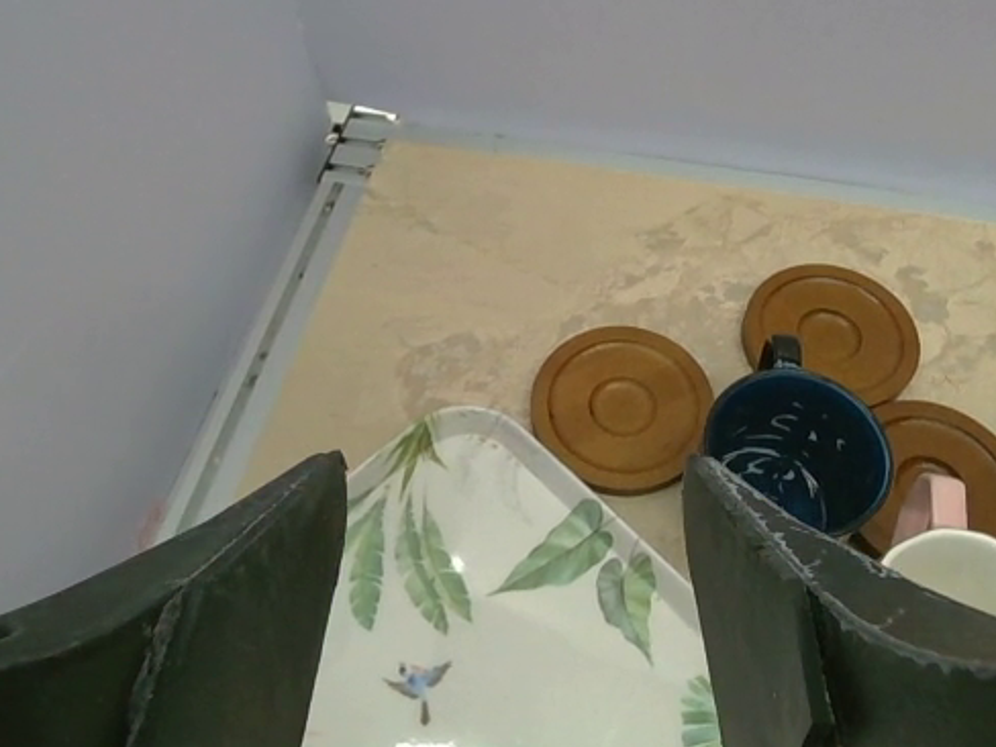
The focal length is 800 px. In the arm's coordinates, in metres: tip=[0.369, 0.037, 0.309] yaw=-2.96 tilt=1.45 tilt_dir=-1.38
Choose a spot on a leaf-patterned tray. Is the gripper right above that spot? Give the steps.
Leaf-patterned tray: pixel (513, 676)
Going straight down, the gripper lands at: (542, 730)
Gap right in the image ≈ -0.015 m
Gap up in the image ≈ 0.025 m
Image right, in the arm's axes = (cos(yaw), sin(yaw)) = (cos(-2.96), sin(-2.96)) = (-0.984, -0.181)
Image up, in the arm's axes = (-sin(yaw), cos(yaw)) = (0.181, -0.984)
Move = gap right × image right + gap up × image up = -0.015 × (-0.984, -0.181) + 0.025 × (0.181, -0.984) = (0.019, -0.022) m
Target = tip + move = (0.369, 0.037) + (0.019, -0.022) = (0.388, 0.015) m
Length of the move = √(0.019² + (-0.022)²) = 0.029 m
Lined up (within 0.02 m)? 0.029 ≥ 0.02, so no
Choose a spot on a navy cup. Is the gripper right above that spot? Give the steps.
Navy cup: pixel (790, 431)
Going straight down, the gripper lands at: (542, 730)
Gap right in the image ≈ 0.131 m
Gap up in the image ≈ 0.136 m
Image right, in the arm's axes = (cos(yaw), sin(yaw)) = (cos(-2.96), sin(-2.96)) = (-0.984, -0.181)
Image up, in the arm's axes = (-sin(yaw), cos(yaw)) = (0.181, -0.984)
Move = gap right × image right + gap up × image up = 0.131 × (-0.984, -0.181) + 0.136 × (0.181, -0.984) = (-0.104, -0.158) m
Target = tip + move = (0.369, 0.037) + (-0.104, -0.158) = (0.265, -0.121) m
Length of the move = √((-0.104)² + (-0.158)²) = 0.189 m
Lined up (within 0.02 m)? 0.189 ≥ 0.02, so no
